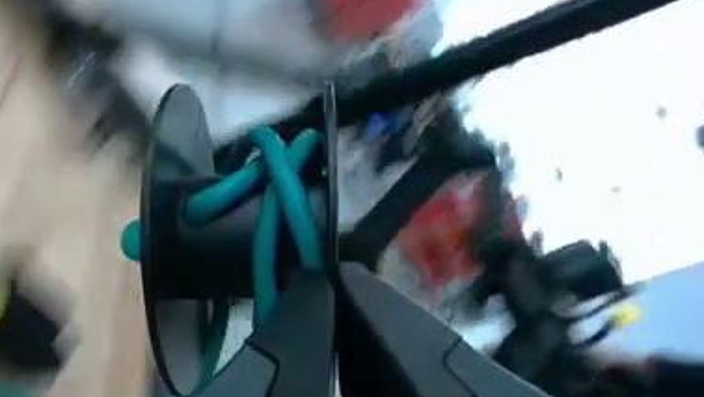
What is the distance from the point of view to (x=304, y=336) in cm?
7.4

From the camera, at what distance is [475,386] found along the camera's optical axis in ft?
0.210

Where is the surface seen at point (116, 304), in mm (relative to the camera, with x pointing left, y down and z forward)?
(200, 90, 492)

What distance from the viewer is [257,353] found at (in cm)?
6.9

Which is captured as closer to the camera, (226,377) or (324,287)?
(226,377)

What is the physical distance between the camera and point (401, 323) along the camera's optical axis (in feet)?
0.260

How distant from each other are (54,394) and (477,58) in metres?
0.492

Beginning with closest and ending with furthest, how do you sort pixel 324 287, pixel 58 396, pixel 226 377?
pixel 226 377 < pixel 324 287 < pixel 58 396

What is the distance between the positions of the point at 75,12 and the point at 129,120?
11.8 centimetres

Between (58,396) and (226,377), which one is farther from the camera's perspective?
(58,396)

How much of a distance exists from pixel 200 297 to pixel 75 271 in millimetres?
379

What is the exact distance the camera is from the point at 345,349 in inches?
3.47

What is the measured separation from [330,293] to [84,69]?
21.06 inches

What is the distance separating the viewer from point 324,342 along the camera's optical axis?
7.4cm

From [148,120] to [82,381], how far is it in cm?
28.7

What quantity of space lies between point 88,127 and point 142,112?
7.0 centimetres

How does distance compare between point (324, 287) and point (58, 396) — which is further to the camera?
point (58, 396)

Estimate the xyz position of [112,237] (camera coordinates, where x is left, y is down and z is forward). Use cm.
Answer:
(21.7, 3.6, 52.3)

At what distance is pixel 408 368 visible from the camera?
6.7 cm

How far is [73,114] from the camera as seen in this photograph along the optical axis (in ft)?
1.729

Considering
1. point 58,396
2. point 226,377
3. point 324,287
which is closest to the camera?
point 226,377

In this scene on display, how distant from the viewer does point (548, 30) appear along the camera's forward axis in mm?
621

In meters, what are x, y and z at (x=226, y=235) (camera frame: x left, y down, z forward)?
(0.026, 0.008, 0.121)
